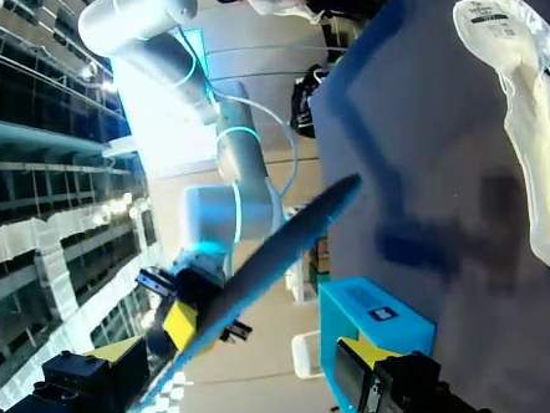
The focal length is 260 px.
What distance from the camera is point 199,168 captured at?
228.1 centimetres

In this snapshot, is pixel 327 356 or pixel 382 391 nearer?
pixel 382 391

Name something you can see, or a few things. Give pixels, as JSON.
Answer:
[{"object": "insole", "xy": [269, 266]}]

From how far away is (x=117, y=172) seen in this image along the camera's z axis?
19.909 feet

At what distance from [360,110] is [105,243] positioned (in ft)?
20.766

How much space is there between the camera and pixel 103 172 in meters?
5.637

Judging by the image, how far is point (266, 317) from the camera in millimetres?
2605

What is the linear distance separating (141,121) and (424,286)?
194.5cm

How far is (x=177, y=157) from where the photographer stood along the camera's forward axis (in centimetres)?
195.8

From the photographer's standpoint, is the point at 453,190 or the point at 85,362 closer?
the point at 85,362

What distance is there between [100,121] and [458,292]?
719.9cm

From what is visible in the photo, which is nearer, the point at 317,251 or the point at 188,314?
the point at 188,314

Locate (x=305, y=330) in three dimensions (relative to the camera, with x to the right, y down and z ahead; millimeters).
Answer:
(343, 1262, 2499)

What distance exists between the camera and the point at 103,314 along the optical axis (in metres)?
4.339

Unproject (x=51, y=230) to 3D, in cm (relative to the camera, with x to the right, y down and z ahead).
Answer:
(-389.9, 28.3, 339.8)

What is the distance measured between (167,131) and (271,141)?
2.969 feet

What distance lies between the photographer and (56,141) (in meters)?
3.698

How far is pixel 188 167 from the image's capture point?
2263 mm
